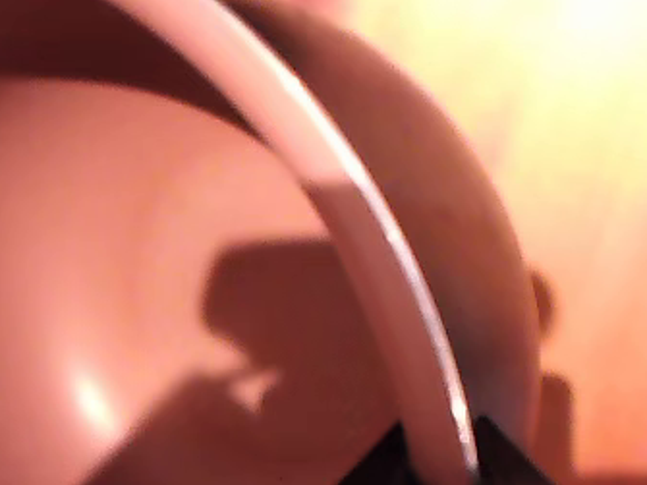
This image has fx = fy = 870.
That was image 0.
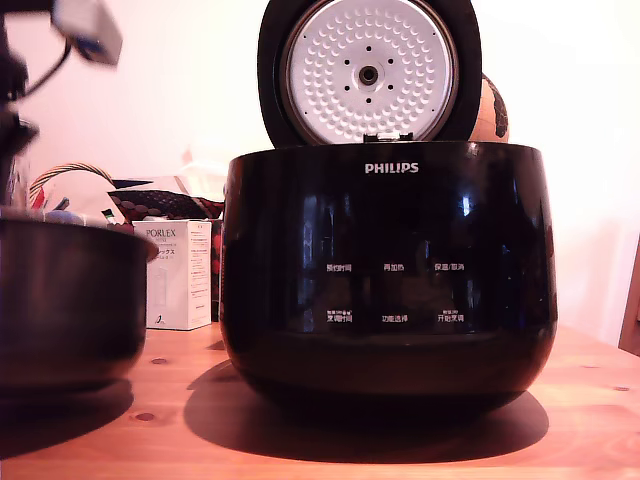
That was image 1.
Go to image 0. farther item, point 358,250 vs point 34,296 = point 34,296
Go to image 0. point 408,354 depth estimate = 104 millimetres
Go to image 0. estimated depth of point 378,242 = 101 millimetres
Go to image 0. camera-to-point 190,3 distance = 102 millimetres
